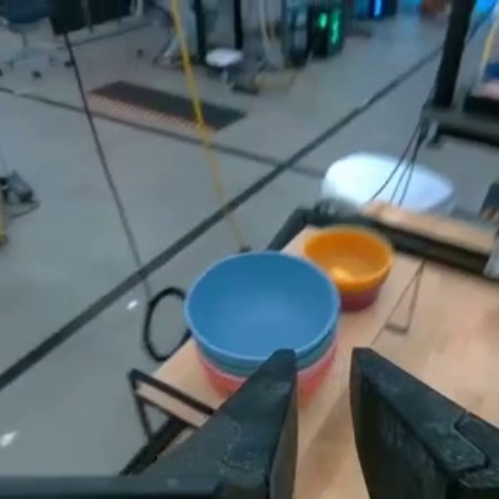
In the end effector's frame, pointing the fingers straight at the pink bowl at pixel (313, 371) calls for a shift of 0.6 in to the right and 7.4 in down.
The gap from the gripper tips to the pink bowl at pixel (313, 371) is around 14.8 in.
